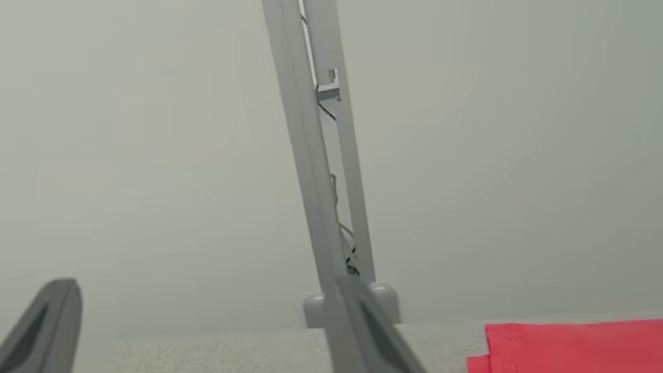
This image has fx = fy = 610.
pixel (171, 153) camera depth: 68.4 cm.
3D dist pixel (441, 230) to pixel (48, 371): 65.7 cm.
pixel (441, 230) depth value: 71.5 cm.
